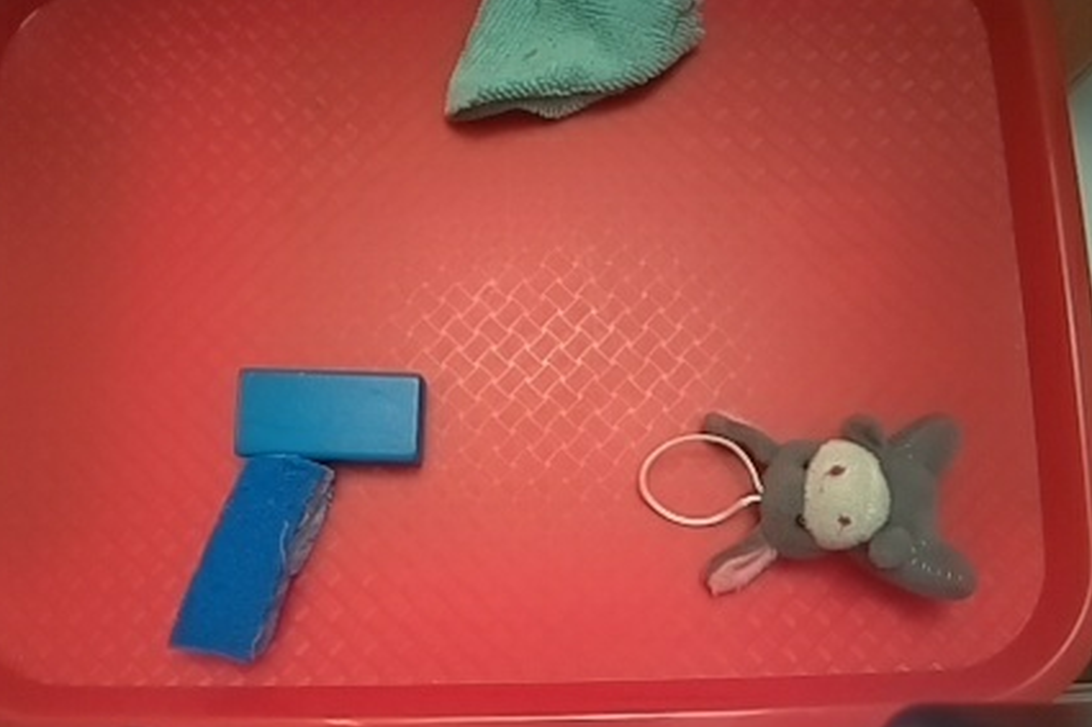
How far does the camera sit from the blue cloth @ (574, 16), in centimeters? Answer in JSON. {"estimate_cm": 30.4}
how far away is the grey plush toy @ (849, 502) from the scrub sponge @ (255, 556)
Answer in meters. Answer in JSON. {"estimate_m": 0.194}
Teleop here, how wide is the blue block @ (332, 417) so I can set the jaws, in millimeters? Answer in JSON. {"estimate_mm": 31}
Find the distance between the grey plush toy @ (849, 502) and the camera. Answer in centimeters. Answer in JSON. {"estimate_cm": 26.8}
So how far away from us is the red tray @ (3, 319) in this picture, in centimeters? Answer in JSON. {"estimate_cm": 30.9}
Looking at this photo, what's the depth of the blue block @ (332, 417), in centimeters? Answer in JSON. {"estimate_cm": 29.2}
